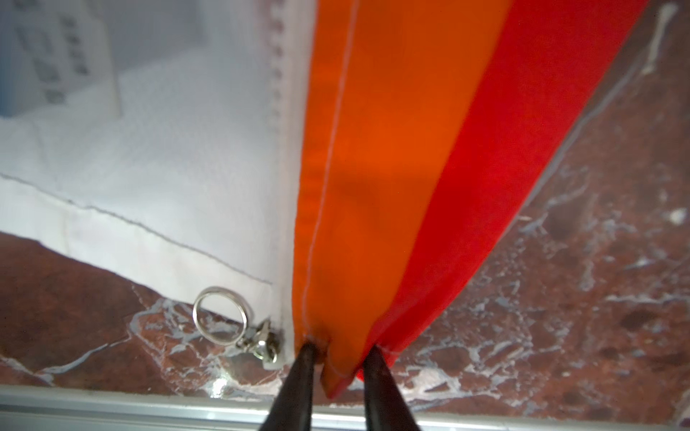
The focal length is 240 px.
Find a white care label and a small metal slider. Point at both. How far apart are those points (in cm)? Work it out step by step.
White care label: at (58, 84), depth ≈ 6.0 cm
Small metal slider: at (257, 340), depth ≈ 9.8 cm
Gap across the image ≈ 8.6 cm
Depth gap = 9.8 - 6.0 = 3.8 cm
Total distance = √(gap across the image² + depth gap²) = √(8.6² + 3.8²) = 9.4 cm
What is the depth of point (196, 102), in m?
0.060
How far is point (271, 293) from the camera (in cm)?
8.5
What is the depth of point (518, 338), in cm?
9.0
